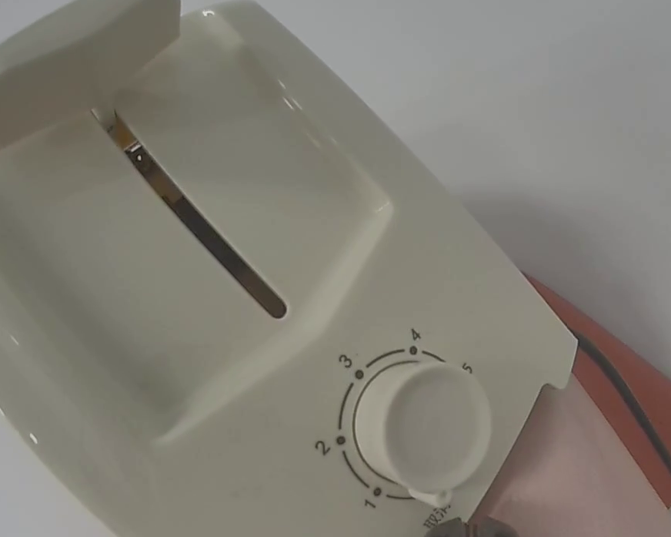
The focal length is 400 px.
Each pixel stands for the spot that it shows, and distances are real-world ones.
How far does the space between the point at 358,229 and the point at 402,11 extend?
19.4 centimetres

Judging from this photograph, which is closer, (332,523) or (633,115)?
(332,523)

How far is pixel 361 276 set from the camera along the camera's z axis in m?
0.095

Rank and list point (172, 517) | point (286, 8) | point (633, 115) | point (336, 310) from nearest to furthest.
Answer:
1. point (172, 517)
2. point (336, 310)
3. point (633, 115)
4. point (286, 8)

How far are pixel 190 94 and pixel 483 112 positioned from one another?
0.625 ft

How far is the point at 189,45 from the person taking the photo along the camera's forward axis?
104 millimetres

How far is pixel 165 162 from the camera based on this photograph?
93mm

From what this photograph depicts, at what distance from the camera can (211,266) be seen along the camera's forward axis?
89 mm

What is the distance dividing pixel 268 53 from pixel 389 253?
6.6 centimetres

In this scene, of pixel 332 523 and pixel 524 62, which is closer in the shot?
pixel 332 523

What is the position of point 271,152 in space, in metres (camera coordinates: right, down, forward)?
(-0.017, -0.029, 0.103)

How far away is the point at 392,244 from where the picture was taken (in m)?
0.102

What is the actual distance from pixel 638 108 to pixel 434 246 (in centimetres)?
20.4

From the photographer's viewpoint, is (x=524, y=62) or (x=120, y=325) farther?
(x=524, y=62)

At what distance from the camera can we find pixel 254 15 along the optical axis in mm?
113

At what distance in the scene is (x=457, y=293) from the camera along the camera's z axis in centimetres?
10.0

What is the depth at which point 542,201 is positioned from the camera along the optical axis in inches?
9.29

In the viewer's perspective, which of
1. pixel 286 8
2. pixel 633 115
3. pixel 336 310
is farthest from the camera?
pixel 286 8

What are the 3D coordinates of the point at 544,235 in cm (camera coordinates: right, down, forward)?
(13.7, -2.5, 24.2)

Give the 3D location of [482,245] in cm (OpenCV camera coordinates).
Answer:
(4.2, -0.7, 11.0)

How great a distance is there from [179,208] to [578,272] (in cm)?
24.8

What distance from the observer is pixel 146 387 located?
79 millimetres

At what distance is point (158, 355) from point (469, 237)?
3.28 inches
